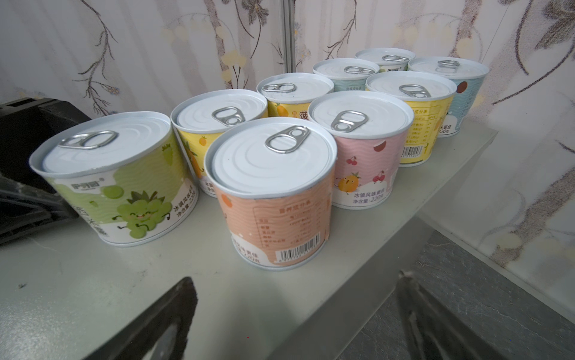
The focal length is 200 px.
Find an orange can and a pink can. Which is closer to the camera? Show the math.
Orange can: at (273, 193), depth ≈ 9.3 cm
Pink can: at (364, 174), depth ≈ 14.1 cm
Comparison: 9.3 < 14.1
Closer: orange can
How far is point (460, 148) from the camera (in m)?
0.216
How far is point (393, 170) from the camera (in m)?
0.149
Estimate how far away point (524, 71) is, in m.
0.363
